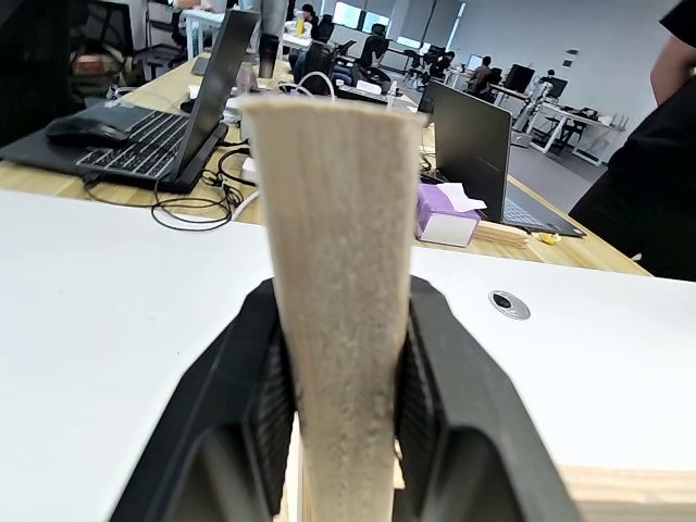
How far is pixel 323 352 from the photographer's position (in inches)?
2.55

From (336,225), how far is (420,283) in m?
0.031

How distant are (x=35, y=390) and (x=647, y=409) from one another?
585 millimetres

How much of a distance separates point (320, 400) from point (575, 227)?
0.941 m

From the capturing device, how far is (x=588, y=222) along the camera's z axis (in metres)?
0.978

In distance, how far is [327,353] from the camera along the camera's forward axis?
6.5 cm

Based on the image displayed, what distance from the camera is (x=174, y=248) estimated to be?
1.317 ft

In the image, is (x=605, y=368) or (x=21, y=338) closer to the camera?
(x=21, y=338)

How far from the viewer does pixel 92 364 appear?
0.266m

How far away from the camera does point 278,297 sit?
63 mm

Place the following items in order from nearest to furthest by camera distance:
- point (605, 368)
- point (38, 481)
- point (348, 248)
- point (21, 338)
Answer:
point (348, 248) → point (38, 481) → point (21, 338) → point (605, 368)

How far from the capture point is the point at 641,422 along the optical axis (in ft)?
1.153

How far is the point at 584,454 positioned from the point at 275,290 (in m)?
0.376

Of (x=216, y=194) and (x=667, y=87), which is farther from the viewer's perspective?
(x=667, y=87)

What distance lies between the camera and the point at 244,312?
0.070m

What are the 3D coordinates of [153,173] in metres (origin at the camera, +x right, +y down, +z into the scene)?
(-0.292, -0.147, 0.500)

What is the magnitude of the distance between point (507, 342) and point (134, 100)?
0.912 metres

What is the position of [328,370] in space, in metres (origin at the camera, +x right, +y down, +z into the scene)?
(-0.004, 0.020, 0.066)

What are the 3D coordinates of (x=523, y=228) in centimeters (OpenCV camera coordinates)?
(38.7, -9.1, 72.1)

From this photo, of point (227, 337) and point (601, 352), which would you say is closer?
point (227, 337)

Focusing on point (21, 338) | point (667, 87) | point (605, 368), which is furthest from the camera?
point (667, 87)

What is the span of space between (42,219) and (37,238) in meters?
0.042

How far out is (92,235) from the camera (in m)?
0.386
